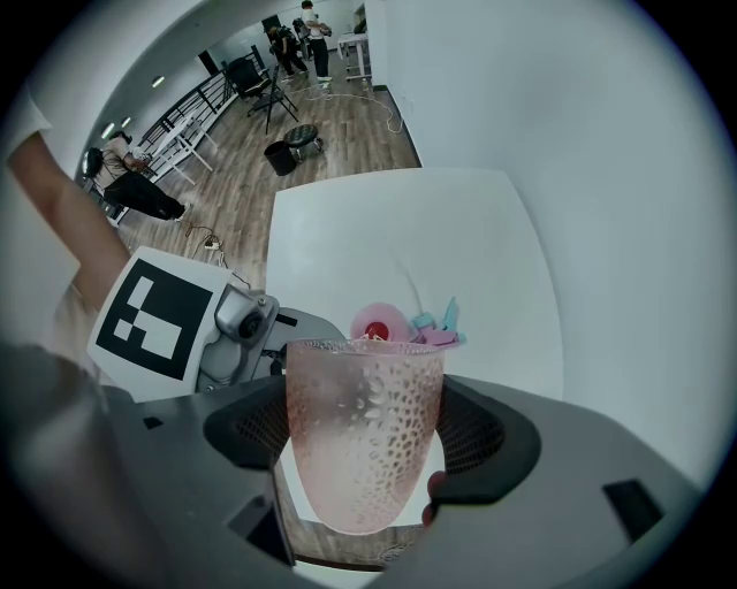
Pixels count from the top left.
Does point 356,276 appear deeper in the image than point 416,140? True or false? False.
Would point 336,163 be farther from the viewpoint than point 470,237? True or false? True.
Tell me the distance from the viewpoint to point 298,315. 0.137 m.
